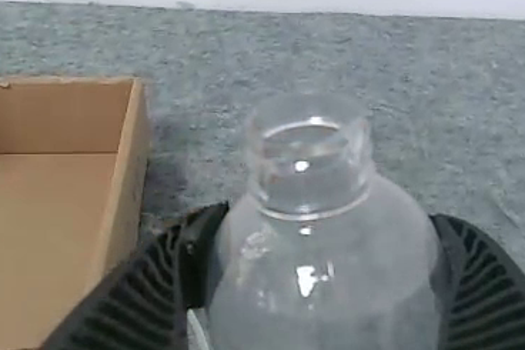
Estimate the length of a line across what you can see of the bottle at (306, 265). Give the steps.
True size ~ 4.1 cm
Edge pixels: (210, 265), (445, 265)
Size in the image = 445 - 210 = 235 px
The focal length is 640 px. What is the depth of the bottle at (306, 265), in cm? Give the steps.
Depth = focal length * true size / size in the image = 640 * 4.1 / 235 = 11.2 cm
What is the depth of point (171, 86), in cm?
38.4
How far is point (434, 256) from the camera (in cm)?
11.1
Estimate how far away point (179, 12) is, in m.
0.446
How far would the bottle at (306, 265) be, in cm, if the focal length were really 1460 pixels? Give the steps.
Depth = focal length * true size / size in the image = 1460 * 4.1 / 235 = 25.5 cm
